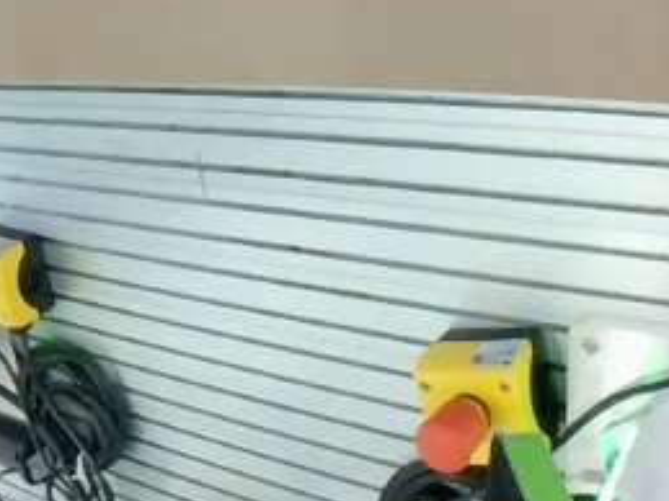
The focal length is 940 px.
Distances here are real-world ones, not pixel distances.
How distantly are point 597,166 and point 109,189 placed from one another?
418 millimetres

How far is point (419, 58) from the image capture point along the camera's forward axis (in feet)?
1.41

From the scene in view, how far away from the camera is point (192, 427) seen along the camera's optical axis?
0.86m

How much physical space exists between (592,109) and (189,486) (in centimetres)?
56.8

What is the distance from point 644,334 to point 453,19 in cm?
26.9

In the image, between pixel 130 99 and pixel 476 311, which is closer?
pixel 476 311

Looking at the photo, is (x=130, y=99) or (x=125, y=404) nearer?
(x=130, y=99)

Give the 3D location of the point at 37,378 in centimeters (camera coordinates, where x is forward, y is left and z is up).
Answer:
(91.6, 30.0, -13.3)

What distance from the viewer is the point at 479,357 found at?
0.60 metres

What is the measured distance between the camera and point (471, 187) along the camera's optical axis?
600mm

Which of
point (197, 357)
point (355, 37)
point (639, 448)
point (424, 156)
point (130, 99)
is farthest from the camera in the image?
point (197, 357)

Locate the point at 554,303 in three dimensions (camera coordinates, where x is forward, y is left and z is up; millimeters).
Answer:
(603, -144, -35)

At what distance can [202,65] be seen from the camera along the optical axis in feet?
1.62

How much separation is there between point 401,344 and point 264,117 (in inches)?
7.60

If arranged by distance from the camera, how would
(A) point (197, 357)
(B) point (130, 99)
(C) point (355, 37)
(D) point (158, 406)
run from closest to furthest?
(C) point (355, 37) < (B) point (130, 99) < (A) point (197, 357) < (D) point (158, 406)

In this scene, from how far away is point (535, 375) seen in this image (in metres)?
0.62

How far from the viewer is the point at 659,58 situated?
37.1 centimetres

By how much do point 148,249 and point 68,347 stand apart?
0.629 feet

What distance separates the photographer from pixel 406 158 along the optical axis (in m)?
0.61

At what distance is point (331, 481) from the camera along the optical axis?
79.3cm

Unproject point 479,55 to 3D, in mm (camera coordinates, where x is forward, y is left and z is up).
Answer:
(413, -66, 87)

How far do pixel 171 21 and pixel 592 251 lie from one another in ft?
0.96

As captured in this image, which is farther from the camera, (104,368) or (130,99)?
(104,368)
